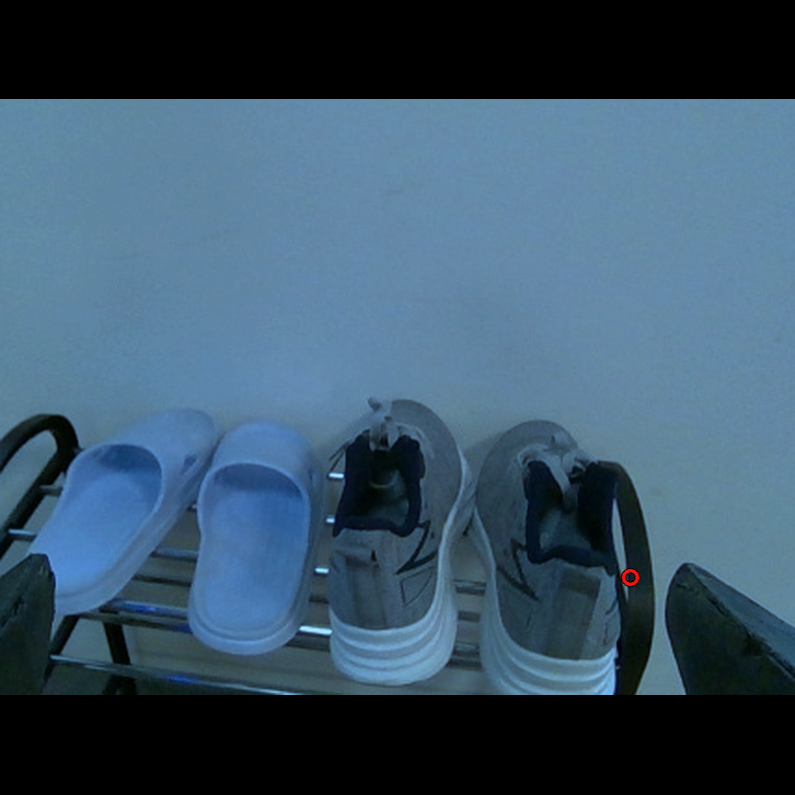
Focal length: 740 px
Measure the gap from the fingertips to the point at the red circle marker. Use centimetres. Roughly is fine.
Roughly 41 centimetres.
